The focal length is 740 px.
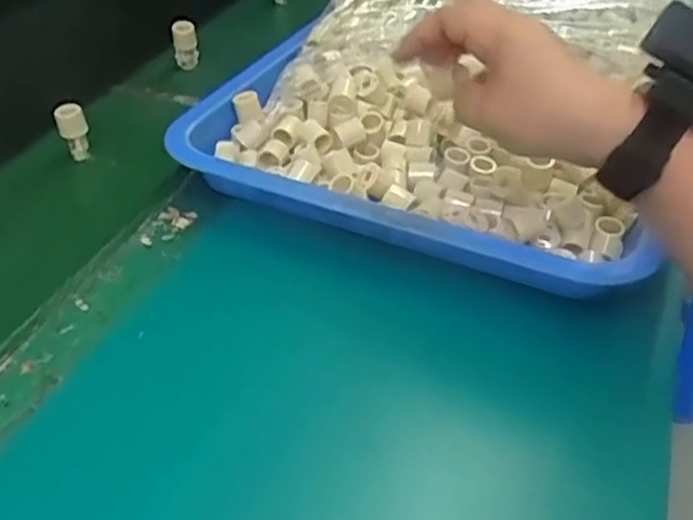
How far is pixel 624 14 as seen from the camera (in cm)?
66.2

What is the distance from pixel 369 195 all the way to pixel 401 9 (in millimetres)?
245

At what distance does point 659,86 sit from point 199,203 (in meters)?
0.310

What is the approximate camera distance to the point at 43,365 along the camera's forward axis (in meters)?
0.410

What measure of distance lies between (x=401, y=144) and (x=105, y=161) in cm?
23.7

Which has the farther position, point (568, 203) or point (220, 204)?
point (220, 204)

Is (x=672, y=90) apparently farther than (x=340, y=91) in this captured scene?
No

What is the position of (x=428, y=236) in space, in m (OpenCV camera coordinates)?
(0.049, -0.014, 0.441)

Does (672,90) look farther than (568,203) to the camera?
No

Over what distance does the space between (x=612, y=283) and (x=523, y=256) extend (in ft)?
0.166

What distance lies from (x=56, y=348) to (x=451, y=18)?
0.933ft

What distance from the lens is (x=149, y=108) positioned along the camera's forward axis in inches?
25.49

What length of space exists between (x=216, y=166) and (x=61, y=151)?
0.168m

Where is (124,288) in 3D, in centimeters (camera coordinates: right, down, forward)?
(-13.7, 1.7, 45.9)

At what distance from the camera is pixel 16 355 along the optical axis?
416 millimetres

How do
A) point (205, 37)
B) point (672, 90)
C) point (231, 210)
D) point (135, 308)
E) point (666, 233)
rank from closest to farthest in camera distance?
1. point (672, 90)
2. point (666, 233)
3. point (135, 308)
4. point (231, 210)
5. point (205, 37)

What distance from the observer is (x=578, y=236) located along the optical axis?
1.549 feet

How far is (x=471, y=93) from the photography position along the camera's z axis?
1.382ft

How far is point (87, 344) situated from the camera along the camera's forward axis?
1.378 feet

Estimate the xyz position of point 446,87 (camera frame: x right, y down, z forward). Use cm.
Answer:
(6.1, -10.6, 45.7)

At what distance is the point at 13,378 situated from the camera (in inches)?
15.85

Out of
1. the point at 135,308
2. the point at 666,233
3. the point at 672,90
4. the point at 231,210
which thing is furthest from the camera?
the point at 231,210

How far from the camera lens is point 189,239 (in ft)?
1.630
